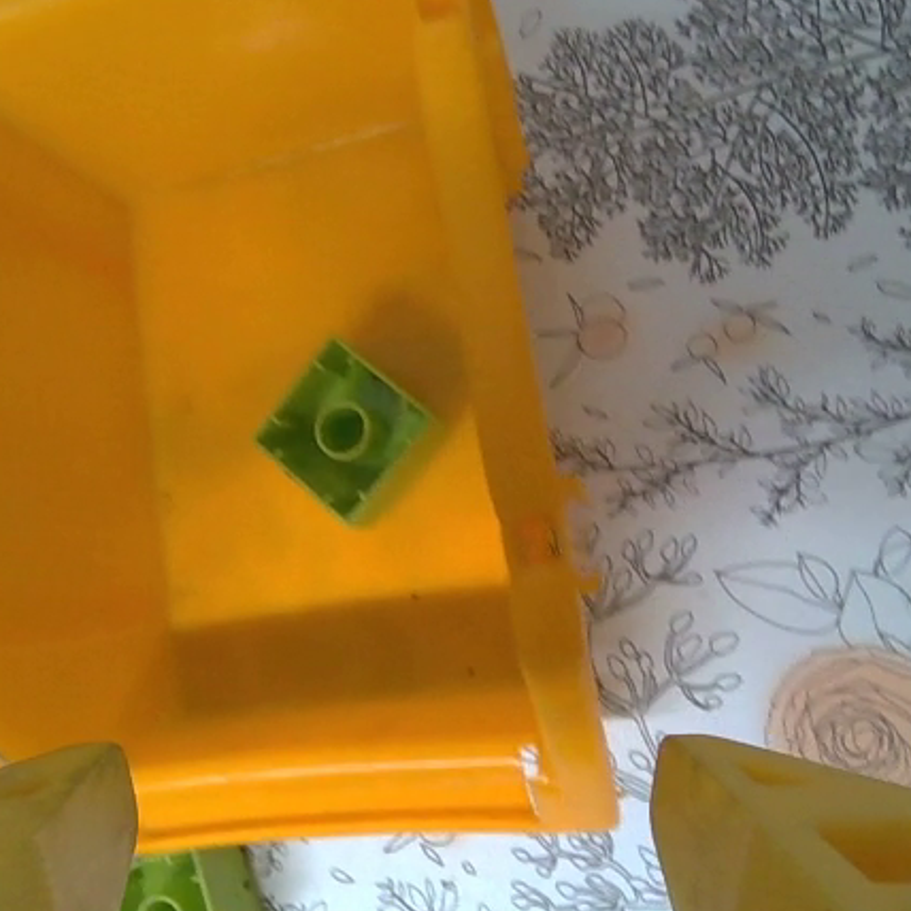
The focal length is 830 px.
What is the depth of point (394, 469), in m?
0.186
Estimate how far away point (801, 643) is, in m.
0.179
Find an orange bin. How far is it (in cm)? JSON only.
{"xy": [175, 169], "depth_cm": 21.9}
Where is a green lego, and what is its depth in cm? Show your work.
Position in the image: (345, 428)
Edge pixels: (304, 486), (388, 379)
Apparent size = sqrt((388 - 304)^2 + (486 - 379)^2) = 136 px
Actual size ≈ 3.1 cm
Depth = focal length * actual size / apparent size = 830 * 3.1 / 136 = 18.9 cm
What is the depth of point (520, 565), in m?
0.125
